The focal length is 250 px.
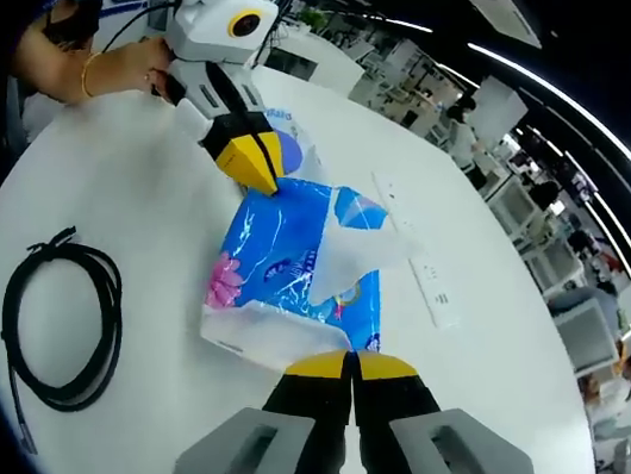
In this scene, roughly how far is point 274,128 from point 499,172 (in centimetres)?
376.6

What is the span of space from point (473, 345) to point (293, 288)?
29.1cm

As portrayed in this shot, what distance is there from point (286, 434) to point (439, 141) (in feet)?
11.867

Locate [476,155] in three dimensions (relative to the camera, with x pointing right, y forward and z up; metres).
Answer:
(2.173, 2.823, 1.143)

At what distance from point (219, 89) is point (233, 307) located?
17.0cm

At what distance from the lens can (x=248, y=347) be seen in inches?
5.09

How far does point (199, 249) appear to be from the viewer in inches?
8.09

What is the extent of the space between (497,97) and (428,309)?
586.2 centimetres

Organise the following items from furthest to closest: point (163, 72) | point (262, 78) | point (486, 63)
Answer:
point (486, 63), point (262, 78), point (163, 72)

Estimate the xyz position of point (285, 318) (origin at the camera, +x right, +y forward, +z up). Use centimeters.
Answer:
(-1.7, 12.9, -4.3)

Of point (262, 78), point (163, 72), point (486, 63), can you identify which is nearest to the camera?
point (163, 72)

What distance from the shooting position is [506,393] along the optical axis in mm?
237

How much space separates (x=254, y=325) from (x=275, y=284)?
2.6cm

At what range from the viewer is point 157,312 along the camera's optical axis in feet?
0.510

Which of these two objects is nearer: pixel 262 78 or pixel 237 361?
pixel 237 361

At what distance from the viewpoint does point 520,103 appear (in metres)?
3.411

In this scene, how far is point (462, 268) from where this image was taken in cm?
38.9

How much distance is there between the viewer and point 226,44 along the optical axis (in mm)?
146

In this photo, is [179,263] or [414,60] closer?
[179,263]

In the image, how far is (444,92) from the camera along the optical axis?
4071 mm

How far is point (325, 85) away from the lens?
75.32 inches

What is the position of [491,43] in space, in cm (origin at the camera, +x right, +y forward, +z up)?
(315.8, 284.4, 377.3)

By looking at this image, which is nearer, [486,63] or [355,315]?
[355,315]
